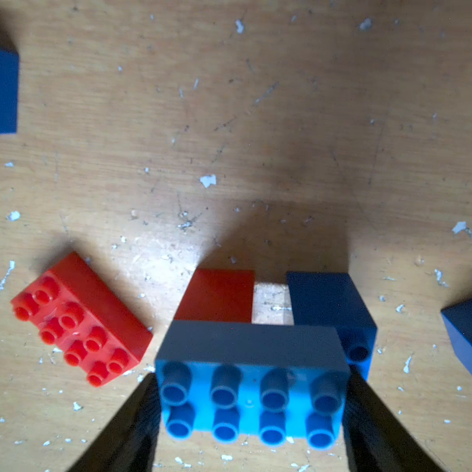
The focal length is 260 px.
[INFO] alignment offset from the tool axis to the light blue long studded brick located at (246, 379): right 0.0 inches, then up 0.7 inches
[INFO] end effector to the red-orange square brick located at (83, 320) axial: 1.5 inches
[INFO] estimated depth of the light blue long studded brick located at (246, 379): 3.0 inches
